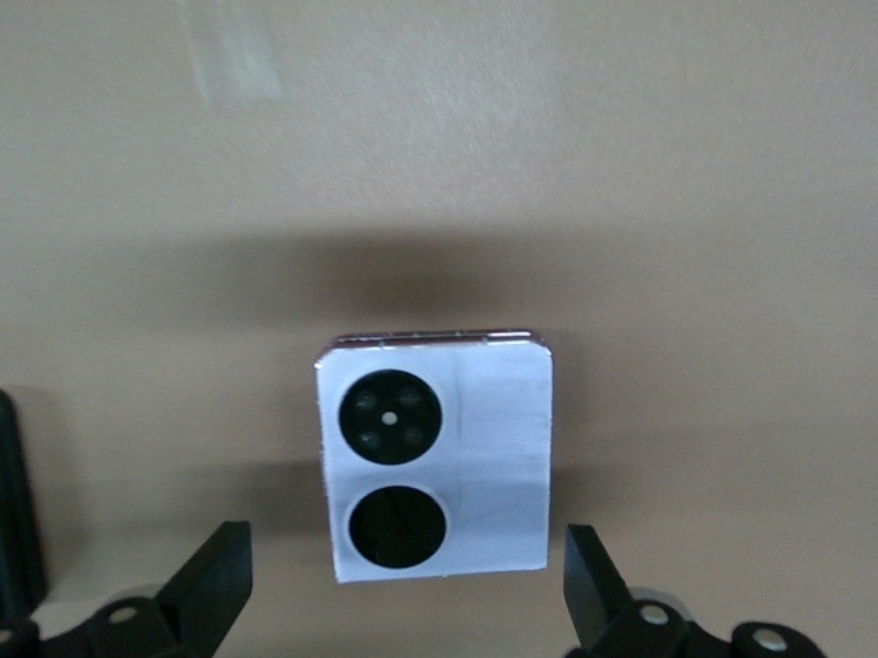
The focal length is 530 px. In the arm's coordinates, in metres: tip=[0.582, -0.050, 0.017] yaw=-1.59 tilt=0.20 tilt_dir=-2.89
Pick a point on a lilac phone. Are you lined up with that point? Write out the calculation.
Lilac phone: at (438, 453)
Spot straight below the gripper: (410, 517)
Gap right in the image ≈ 0.010 m
Gap up in the image ≈ 0.022 m
Image right, in the arm's axes = (cos(yaw), sin(yaw)) = (cos(-1.59), sin(-1.59)) = (-0.019, -1.000)
Image up, in the arm's axes = (-sin(yaw), cos(yaw)) = (1.000, -0.019)
Move = gap right · image right + gap up · image up = 0.010 · (-0.019, -1.000) + 0.022 · (1.000, -0.019) = (0.022, -0.010) m
Target = tip + move = (0.582, -0.050) + (0.022, -0.010) = (0.604, -0.060) m
Length of the move = √(0.022² + (-0.010)²) = 0.024 m
Lined up (within 0.02 m)? 0.024 ≥ 0.02, so no
